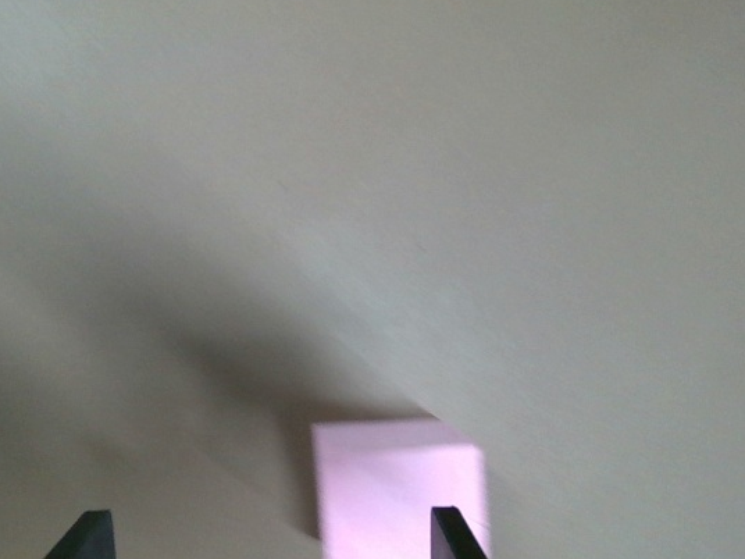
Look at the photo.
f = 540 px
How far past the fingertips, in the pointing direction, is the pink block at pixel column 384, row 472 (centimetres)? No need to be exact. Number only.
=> 4
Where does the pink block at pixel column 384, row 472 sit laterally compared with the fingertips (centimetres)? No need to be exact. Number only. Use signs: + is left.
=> -4
